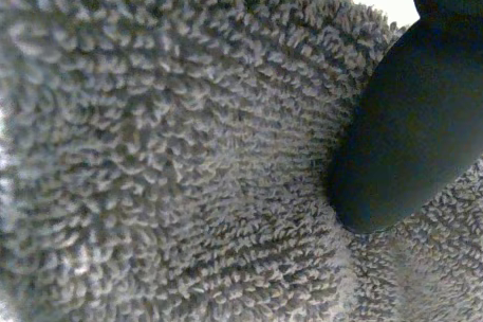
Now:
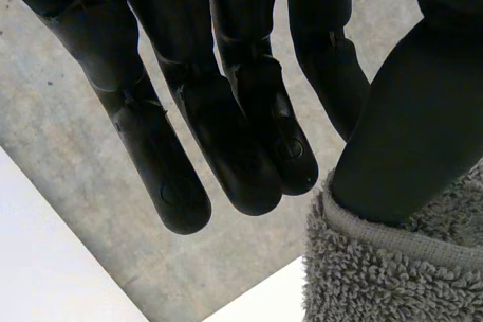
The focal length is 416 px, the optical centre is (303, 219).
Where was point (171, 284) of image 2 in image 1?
out of view
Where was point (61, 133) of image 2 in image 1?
out of view
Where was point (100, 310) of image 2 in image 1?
out of view
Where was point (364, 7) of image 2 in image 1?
out of view
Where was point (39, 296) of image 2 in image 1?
out of view
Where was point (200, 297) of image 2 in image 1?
out of view
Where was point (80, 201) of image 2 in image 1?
out of view
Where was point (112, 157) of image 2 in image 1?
out of view
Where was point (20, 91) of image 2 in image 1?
out of view
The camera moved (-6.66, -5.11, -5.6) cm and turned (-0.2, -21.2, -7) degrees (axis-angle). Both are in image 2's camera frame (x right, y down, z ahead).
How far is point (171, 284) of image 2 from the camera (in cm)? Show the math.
In image 1: out of view, so can't triangulate
Depth ≈ 75.5 cm
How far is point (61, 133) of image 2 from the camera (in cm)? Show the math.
In image 1: out of view, so can't triangulate
Depth ≈ 66.9 cm
